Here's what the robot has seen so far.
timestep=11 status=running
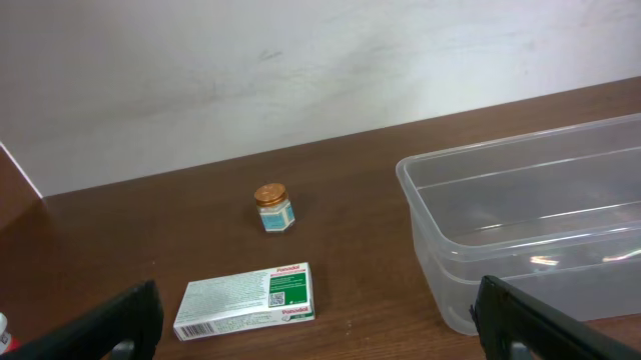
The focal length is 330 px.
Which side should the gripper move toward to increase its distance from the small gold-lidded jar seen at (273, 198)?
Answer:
right
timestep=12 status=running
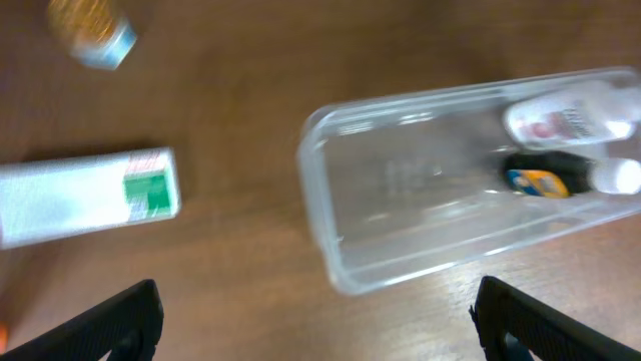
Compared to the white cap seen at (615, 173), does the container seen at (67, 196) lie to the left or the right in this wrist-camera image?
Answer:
left
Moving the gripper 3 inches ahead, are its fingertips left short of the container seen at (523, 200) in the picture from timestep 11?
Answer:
yes
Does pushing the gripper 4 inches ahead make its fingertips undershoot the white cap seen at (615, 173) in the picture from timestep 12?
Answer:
yes
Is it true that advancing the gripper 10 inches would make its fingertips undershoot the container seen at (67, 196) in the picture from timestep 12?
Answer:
no
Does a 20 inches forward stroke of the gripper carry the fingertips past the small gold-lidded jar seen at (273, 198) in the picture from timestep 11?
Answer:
yes
